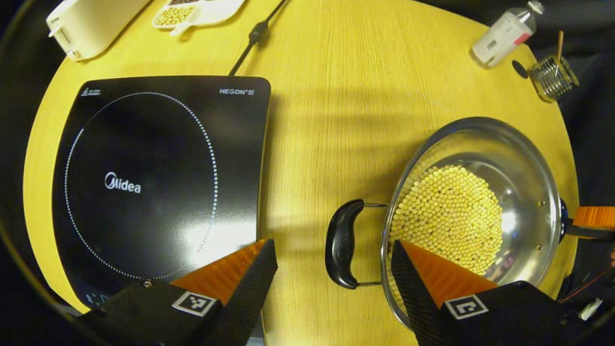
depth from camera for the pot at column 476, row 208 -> 0.252 meters.
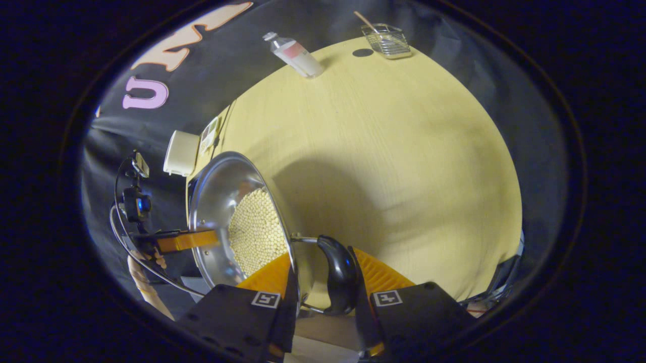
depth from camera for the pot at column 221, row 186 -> 0.235 meters.
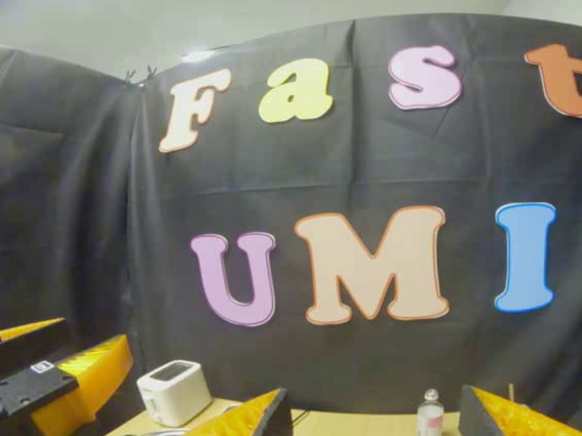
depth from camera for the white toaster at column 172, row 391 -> 0.764 meters.
